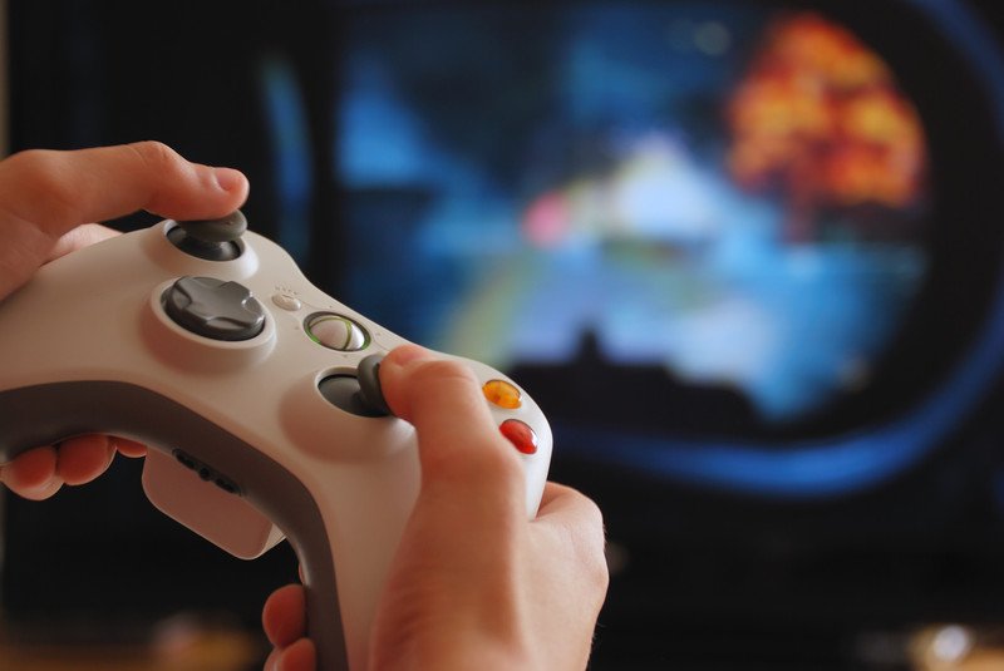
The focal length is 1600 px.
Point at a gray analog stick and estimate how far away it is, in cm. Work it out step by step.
Pixel: (211, 237)
Edge pixels: (167, 238), (246, 230)
Size in pixels = √((246 − 167)² + (238 − 230)²) = 79 px
True size ≈ 2.0 cm
Depth = focal length × true size ÷ size in pixels = 1600 × 2.0 ÷ 79 = 40.5 cm
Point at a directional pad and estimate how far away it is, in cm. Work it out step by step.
Pixel: (215, 309)
Edge pixels: (163, 295), (264, 321)
Size in pixels = √((264 − 163)² + (321 − 295)²) = 104 px
True size ≈ 2.5 cm
Depth = focal length × true size ÷ size in pixels = 1600 × 2.5 ÷ 104 = 38.5 cm
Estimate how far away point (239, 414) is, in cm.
36.9
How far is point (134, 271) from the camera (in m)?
0.40
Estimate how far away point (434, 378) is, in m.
0.36
